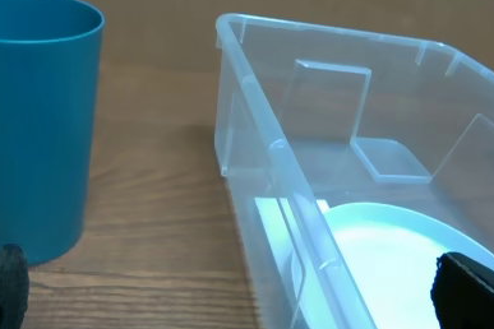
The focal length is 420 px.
1. Would the centre of the photo get closer to the container at pixel (x=366, y=117) if the container at pixel (x=366, y=117) were nudged slightly leftward?
yes
2. Which side of the photo is the white plate at pixel (x=392, y=240) not on, left or right?
left
3. From the camera's view, which way would the blue cup at pixel (x=44, y=73) have to be slid to move it away from the gripper, right or left?
left
4. With the camera held level facing north, which way from centre lies the white plate at pixel (x=392, y=240), west or east?
east
